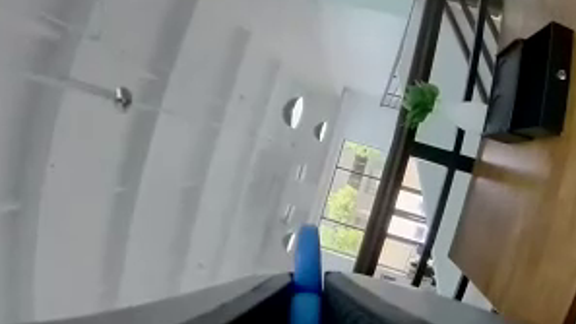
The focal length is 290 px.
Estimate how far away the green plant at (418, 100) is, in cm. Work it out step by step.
Real size ~ 15.3 cm
Edges: (408, 126), (426, 83)
Size in pixels = sqrt((426 - 408)**2 + (126 - 83)**2) = 47 px
Depth = focal length * real size / size in pixels = 290 * 15.3 / 47 = 94.4 cm
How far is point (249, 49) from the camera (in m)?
5.190
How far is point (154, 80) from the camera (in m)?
3.430
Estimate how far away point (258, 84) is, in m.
5.864
